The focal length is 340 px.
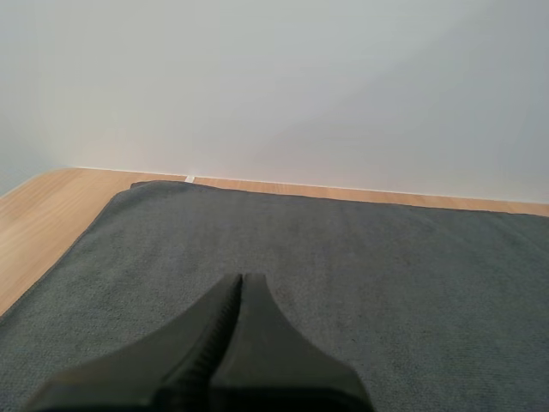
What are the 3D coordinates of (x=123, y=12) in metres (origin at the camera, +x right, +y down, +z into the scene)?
(-0.181, -0.223, 0.382)

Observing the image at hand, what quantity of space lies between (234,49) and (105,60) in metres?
0.164

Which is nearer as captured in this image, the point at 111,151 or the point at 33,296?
the point at 33,296

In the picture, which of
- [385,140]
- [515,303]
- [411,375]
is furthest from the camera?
[385,140]

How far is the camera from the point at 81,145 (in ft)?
1.564

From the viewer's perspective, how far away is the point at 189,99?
433 mm

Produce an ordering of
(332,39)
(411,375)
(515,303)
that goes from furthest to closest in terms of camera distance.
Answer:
(332,39) > (515,303) > (411,375)

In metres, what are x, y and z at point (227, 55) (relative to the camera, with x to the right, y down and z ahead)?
(-0.064, -0.181, 0.402)

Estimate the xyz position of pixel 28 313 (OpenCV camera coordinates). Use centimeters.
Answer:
(-20.3, 8.7, 26.6)

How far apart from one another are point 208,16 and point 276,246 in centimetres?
27.3

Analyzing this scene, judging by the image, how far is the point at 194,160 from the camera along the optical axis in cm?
48.2

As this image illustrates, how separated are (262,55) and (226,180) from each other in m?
0.180

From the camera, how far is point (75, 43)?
402 mm

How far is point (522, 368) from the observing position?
0.252m

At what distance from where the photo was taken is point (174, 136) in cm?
46.2

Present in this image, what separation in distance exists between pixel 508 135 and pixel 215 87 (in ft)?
1.273

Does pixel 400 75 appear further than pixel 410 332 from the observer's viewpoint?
Yes

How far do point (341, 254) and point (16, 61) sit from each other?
465mm

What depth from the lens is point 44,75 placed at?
1.394 ft

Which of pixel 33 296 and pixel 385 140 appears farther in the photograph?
pixel 385 140

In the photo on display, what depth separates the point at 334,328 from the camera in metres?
0.273

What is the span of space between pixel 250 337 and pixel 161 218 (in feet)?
1.125

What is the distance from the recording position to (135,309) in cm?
27.6
